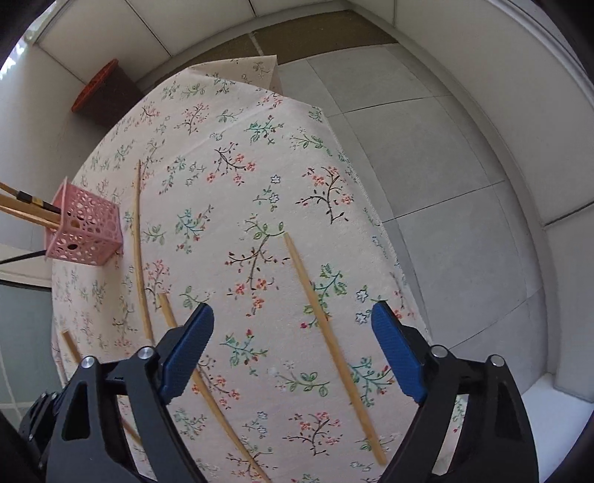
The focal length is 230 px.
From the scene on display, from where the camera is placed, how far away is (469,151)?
41.0 cm

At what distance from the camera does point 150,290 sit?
0.213 m

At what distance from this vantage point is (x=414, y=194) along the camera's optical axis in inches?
16.80

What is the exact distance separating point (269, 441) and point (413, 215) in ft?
1.476

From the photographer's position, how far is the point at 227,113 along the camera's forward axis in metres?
0.243

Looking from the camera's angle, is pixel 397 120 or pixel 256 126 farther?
pixel 397 120

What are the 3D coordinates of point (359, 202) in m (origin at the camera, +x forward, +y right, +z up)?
(0.197, 0.060, 0.039)

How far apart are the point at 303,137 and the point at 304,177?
0.151ft

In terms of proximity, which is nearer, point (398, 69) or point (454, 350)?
point (454, 350)

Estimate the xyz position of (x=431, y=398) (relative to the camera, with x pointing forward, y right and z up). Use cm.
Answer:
(4.7, 4.1, -4.5)

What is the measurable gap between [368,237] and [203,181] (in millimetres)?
173

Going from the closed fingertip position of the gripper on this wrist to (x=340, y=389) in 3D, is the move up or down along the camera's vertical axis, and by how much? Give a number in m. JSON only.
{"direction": "down", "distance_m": 0.081}

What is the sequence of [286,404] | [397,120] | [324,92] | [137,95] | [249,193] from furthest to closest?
[137,95], [324,92], [397,120], [249,193], [286,404]

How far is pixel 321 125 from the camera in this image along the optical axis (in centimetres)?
23.6

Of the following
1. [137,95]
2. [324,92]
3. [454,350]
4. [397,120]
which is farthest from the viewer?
[137,95]

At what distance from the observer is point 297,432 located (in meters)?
0.156

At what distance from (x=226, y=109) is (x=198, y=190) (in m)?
0.118

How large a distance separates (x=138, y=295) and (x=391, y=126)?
595 millimetres

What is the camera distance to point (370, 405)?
149mm

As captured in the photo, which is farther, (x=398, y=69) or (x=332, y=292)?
(x=398, y=69)

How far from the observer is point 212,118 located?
245 mm

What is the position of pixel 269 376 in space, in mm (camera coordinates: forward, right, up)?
(172, -20, -112)

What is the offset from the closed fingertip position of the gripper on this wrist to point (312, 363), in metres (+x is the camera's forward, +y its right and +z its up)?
(0.038, 0.014, -0.058)

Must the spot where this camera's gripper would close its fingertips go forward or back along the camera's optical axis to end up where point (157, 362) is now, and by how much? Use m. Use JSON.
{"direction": "back", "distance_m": 0.064}

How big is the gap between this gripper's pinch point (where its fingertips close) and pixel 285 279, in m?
0.057

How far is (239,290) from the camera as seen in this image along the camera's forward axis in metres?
0.192

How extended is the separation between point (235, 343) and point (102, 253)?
221 mm
